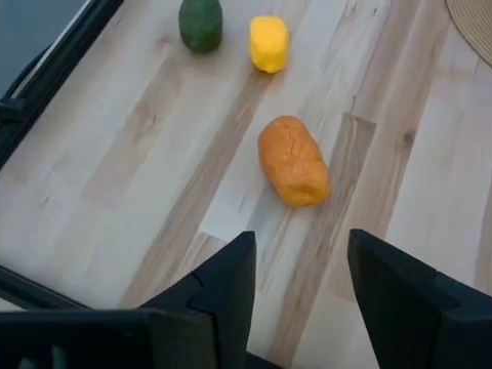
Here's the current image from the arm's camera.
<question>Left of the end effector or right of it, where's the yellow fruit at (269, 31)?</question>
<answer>left</answer>
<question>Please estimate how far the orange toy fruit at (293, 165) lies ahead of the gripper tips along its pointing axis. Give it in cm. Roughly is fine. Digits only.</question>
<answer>19</answer>
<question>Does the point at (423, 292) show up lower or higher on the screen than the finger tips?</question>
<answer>Lower.</answer>
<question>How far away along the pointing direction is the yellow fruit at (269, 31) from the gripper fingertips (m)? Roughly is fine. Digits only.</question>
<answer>0.30</answer>
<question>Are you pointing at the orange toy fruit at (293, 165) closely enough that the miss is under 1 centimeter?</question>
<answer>No.</answer>
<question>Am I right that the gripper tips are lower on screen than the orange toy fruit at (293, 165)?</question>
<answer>Yes.</answer>
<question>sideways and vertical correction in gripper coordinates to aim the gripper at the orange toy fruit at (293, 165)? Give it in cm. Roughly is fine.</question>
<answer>right by 1, then down by 3</answer>
